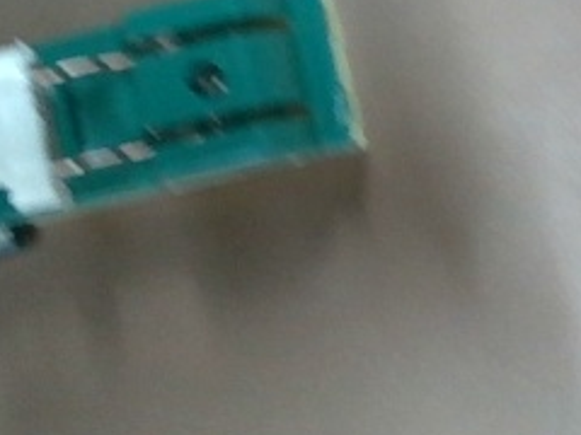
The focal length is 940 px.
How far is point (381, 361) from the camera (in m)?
0.268
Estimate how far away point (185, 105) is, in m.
0.220
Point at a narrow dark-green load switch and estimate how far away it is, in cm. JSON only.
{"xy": [221, 85], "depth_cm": 22.2}
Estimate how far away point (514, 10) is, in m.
0.264
